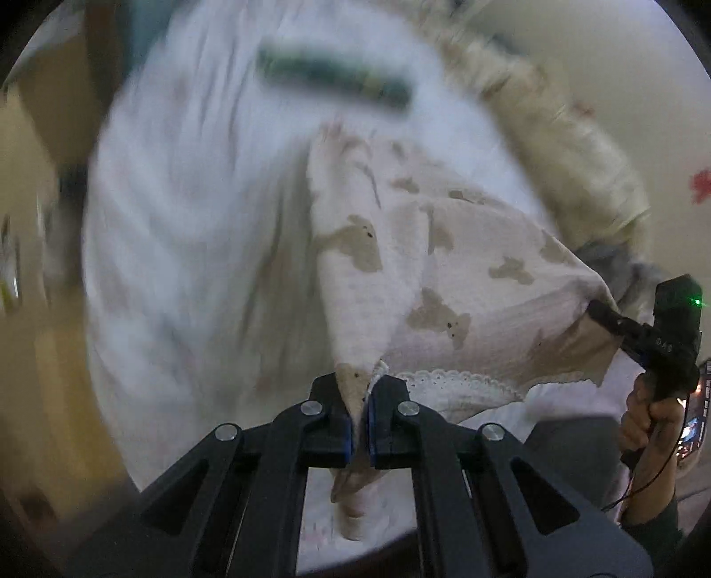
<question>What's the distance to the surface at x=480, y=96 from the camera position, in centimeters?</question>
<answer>approx. 67.1 cm</answer>
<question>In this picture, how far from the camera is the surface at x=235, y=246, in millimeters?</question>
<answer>approx. 256 mm</answer>
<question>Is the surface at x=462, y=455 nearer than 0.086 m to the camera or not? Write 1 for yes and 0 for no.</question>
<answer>1</answer>
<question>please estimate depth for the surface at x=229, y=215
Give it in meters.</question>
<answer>approx. 0.263 m</answer>
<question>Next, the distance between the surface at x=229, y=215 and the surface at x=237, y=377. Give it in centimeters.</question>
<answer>approx. 16.6 cm</answer>
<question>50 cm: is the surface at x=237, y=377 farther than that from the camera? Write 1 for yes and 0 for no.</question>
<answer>0</answer>
